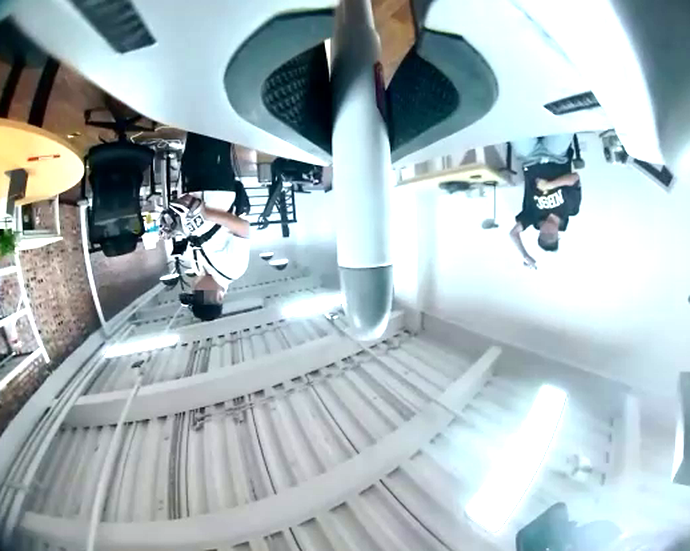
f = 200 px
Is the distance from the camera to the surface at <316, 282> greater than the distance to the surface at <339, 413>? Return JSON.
{"answer": true}
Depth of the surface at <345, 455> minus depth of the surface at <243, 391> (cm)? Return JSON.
{"answer_cm": -109}
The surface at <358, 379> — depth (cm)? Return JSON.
{"answer_cm": 360}
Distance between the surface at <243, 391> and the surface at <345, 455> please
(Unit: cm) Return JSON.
{"answer_cm": 218}
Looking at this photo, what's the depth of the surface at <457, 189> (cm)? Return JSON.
{"answer_cm": 277}
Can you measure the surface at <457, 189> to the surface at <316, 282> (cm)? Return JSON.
{"answer_cm": 697}
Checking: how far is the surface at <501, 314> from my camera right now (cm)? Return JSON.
{"answer_cm": 322}
